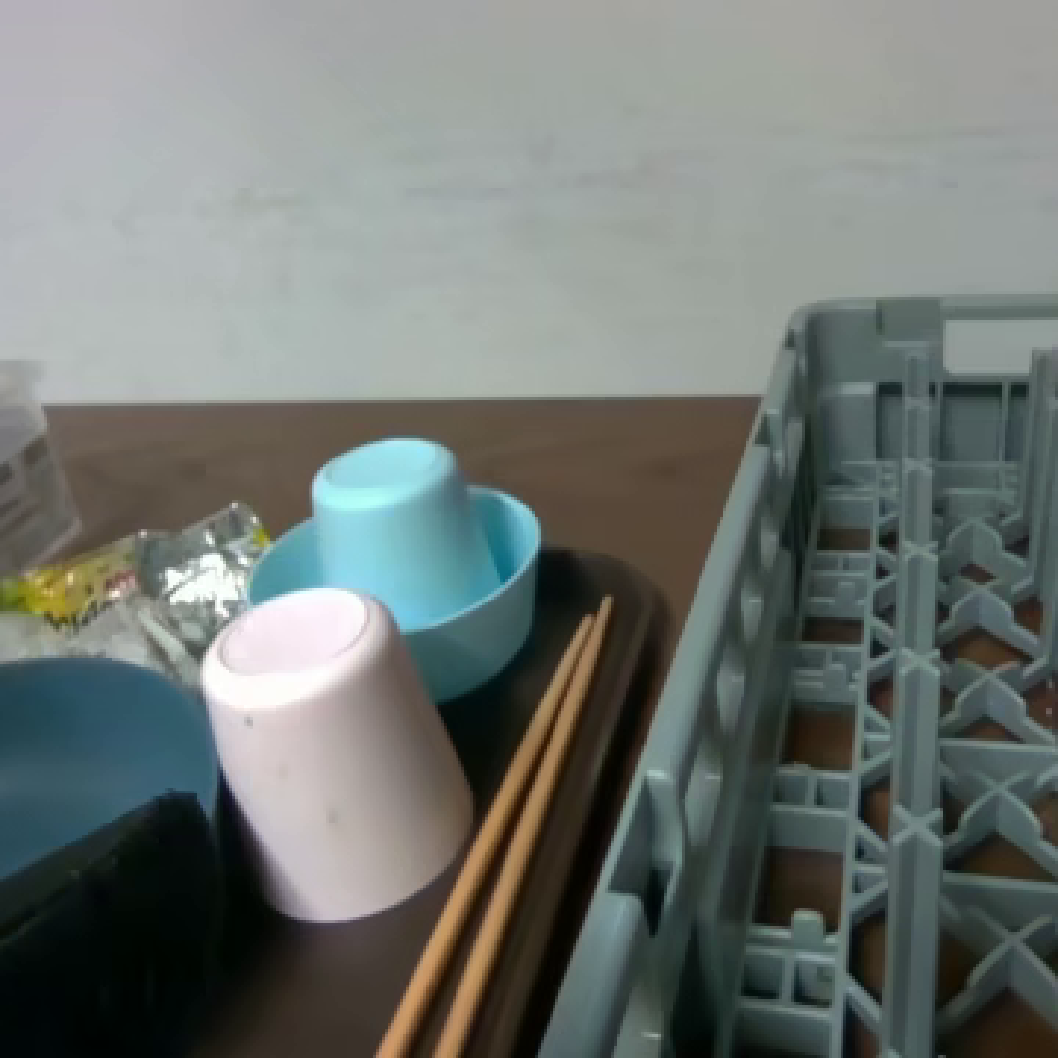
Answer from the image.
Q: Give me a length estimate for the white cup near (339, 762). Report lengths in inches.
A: approximately 3.9 inches
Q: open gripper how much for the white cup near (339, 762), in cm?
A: approximately 6.1 centimetres
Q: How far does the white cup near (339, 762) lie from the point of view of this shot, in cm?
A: approximately 26.7 centimetres
